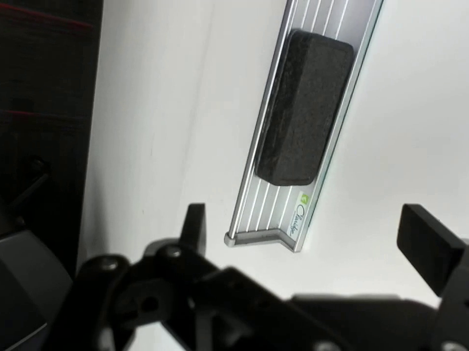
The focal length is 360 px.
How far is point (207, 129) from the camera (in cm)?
51.5
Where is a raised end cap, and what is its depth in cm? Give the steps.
Location: (261, 238)
Edges: (225, 235), (295, 241)
Size in the image = sqrt((295 - 225)^2 + (241 - 235)^2) = 70 px
True size ≈ 7.2 cm
Distance = focal length * true size / size in the image = 360 * 7.2 / 70 = 37.0 cm
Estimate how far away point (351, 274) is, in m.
0.310
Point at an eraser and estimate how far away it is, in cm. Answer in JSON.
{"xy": [305, 108], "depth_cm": 28.0}
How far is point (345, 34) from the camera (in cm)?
28.7
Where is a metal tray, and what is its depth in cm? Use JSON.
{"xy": [268, 209], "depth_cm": 34.7}
